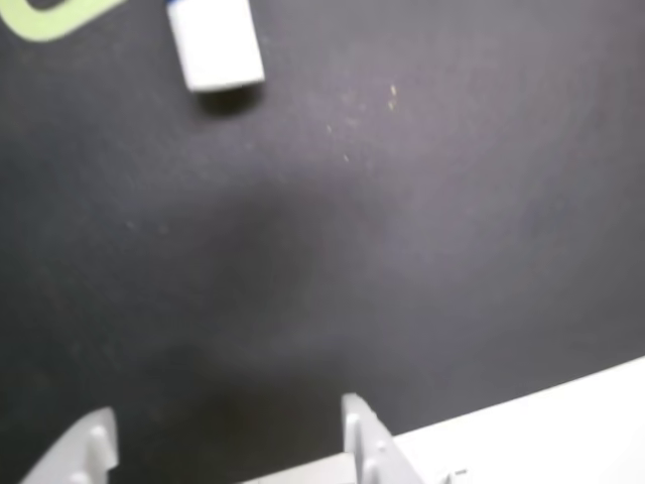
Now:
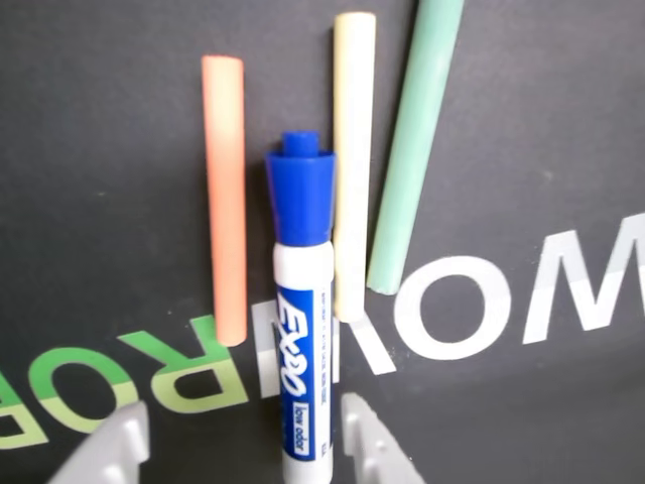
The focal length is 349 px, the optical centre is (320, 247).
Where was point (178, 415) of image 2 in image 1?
[36, 45]
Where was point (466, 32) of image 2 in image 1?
out of view
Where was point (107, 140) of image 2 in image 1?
out of view
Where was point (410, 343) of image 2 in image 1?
out of view
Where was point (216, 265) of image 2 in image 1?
out of view
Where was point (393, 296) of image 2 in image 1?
out of view
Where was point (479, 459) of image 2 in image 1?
[498, 74]
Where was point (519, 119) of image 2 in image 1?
out of view
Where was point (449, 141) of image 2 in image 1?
out of view
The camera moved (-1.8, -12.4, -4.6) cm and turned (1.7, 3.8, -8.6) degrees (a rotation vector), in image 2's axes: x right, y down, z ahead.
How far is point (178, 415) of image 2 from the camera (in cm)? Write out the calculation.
In image 1: (36, 45)
Lens distortion: small
Without the rotation = (36, 45) rotated by (-1.7, -3.8, 8.6) degrees = (36, 5)
Shift in y = 5 - 415 = -410 px
Pixels from centre = 5 - 247 = -242 px
Depth = (focal length * move down - pixels from centre * move ahead) / shift = (349 * (-12.4) - (-242) * (-4.6)) / (-410) = (-4327.6 - 1113.2) / (-410) = -5440.8 / (-410) = 13.3 cm
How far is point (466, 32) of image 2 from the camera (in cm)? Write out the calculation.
In image 1: out of view, so can't triangulate
Depth ≈ 8.7 cm
